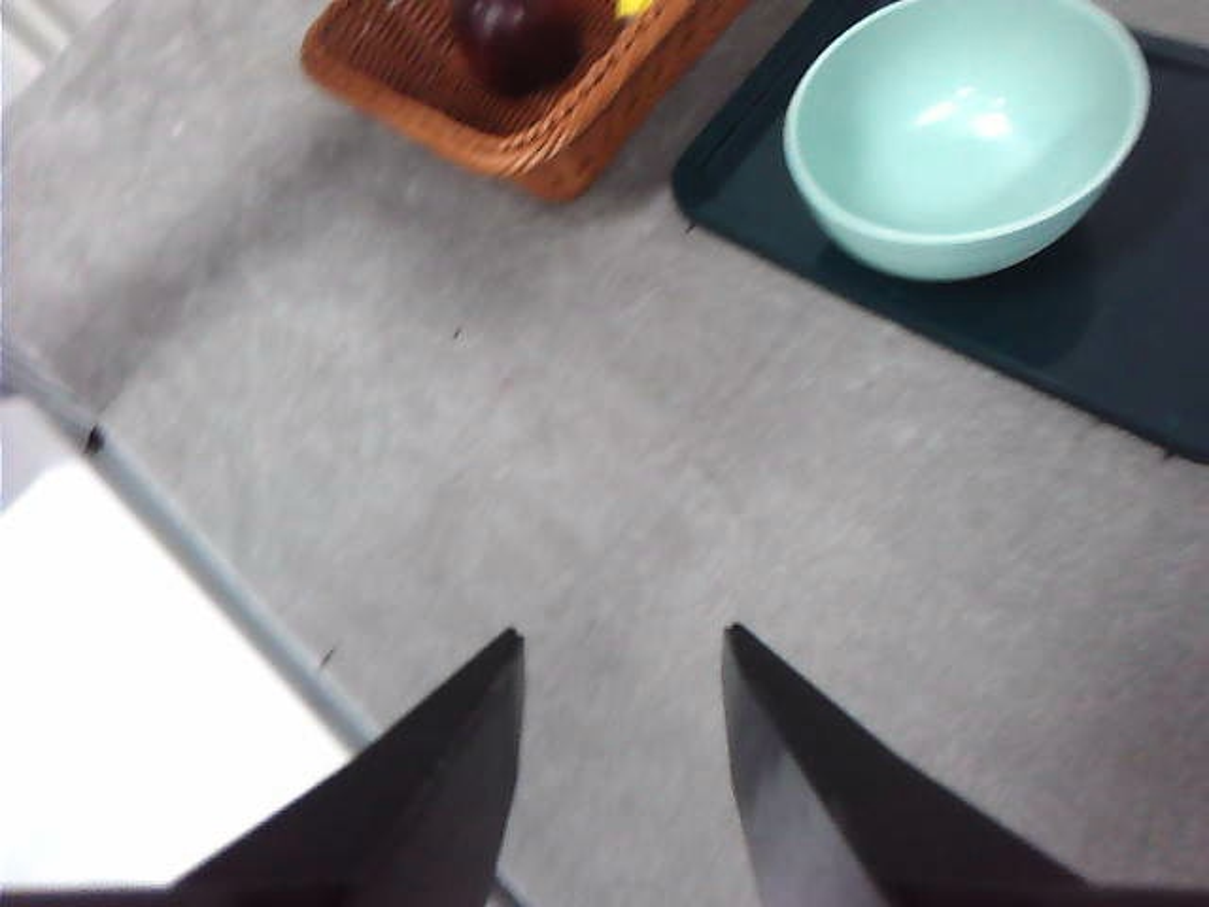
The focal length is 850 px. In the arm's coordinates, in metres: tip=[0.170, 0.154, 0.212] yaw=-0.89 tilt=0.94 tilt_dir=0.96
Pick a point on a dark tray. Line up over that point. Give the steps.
Dark tray: pixel (1098, 322)
Spot straight below the gripper: (819, 813)
Error right in the picture ≈ 0.120 m
Error up in the picture ≈ 0.164 m
Picture right, in the arm's axes = (cos(yaw), sin(yaw)) = (cos(-0.89), sin(-0.89)) = (0.629, -0.777)
Picture up, in the arm's axes = (-sin(yaw), cos(yaw)) = (0.777, 0.629)
Move = error right * picture right + error up * picture up = 0.120 * (0.629, -0.777) + 0.164 * (0.777, 0.629) = (0.203, 0.010) m
Goal = tip + move = (0.170, 0.154) + (0.203, 0.010) = (0.373, 0.164) m
Length of the move = sqrt(0.203^2 + 0.010^2) = 0.203 m
Already lined up (within 0.02 m)? 0.203 >= 0.02, so no
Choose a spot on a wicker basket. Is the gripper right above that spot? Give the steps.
Wicker basket: pixel (384, 55)
Spot straight below the gripper: (819, 813)
Error right in the picture ≈ -0.187 m
Error up in the picture ≈ 0.386 m
Picture right, in the arm's axes = (cos(yaw), sin(yaw)) = (cos(-0.89), sin(-0.89)) = (0.629, -0.777)
Picture up, in the arm's axes = (-sin(yaw), cos(yaw)) = (0.777, 0.629)
Move = error right * picture right + error up * picture up = -0.187 * (0.629, -0.777) + 0.386 * (0.777, 0.629) = (0.182, 0.388) m
Goal = tip + move = (0.170, 0.154) + (0.182, 0.388) = (0.352, 0.542) m
Length of the move = sqrt(0.182^2 + 0.388^2) = 0.429 m
Lined up (within 0.02 m)? 0.429 >= 0.02, so no
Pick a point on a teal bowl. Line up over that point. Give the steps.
Teal bowl: pixel (958, 131)
Spot straight below the gripper: (819, 813)
Error right in the picture ≈ 0.089 m
Error up in the picture ≈ 0.261 m
Picture right, in the arm's axes = (cos(yaw), sin(yaw)) = (cos(-0.89), sin(-0.89)) = (0.629, -0.777)
Picture up, in the arm's axes = (-sin(yaw), cos(yaw)) = (0.777, 0.629)
Move = error right * picture right + error up * picture up = 0.089 * (0.629, -0.777) + 0.261 * (0.777, 0.629) = (0.259, 0.095) m
Goal = tip + move = (0.170, 0.154) + (0.259, 0.095) = (0.429, 0.249) m
Length of the move = sqrt(0.259^2 + 0.095^2) = 0.276 m
Already lined up (within 0.02 m)? 0.276 >= 0.02, so no
